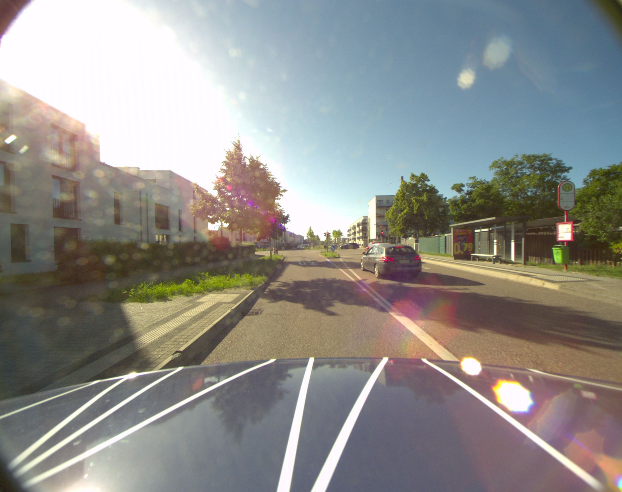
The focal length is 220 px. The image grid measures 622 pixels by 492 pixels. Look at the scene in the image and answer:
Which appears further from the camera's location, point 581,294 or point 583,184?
point 583,184

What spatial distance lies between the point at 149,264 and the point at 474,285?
14634 millimetres

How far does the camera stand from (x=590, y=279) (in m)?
7.46

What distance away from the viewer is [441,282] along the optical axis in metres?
8.76

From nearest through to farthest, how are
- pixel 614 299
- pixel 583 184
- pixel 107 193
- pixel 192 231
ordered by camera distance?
1. pixel 614 299
2. pixel 107 193
3. pixel 192 231
4. pixel 583 184

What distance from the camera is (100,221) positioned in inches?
582

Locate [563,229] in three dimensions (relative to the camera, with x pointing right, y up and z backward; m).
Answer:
(10.01, 0.76, -8.70)

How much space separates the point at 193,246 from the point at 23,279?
7141 mm

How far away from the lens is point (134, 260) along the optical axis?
10379 millimetres

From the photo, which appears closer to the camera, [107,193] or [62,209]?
[62,209]

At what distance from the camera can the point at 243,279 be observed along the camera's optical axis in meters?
9.62

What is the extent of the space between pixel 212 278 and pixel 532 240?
16755mm

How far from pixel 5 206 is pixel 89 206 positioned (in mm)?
3281

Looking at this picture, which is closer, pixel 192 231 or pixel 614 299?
pixel 614 299

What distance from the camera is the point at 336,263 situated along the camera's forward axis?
18.4 m

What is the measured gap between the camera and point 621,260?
8.22 m

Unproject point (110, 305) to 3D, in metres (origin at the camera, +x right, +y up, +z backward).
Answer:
(-5.03, -1.41, -5.44)

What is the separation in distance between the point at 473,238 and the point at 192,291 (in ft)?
53.4

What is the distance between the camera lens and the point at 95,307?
213 inches

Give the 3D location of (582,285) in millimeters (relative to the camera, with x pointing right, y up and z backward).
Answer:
(8265, -1124, -6675)

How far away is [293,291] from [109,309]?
5.10 metres

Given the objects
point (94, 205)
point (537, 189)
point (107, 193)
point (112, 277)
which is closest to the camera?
point (112, 277)

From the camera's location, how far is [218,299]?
6.31 metres
